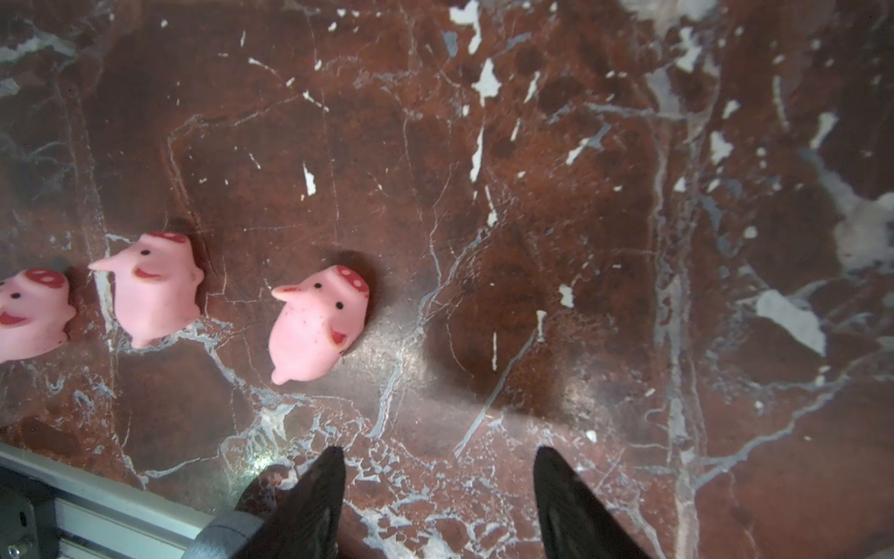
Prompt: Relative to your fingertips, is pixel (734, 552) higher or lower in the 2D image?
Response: lower

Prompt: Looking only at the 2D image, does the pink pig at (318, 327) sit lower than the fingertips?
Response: no

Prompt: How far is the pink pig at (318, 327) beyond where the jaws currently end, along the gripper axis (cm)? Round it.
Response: 4

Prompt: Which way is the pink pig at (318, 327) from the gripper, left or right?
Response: left

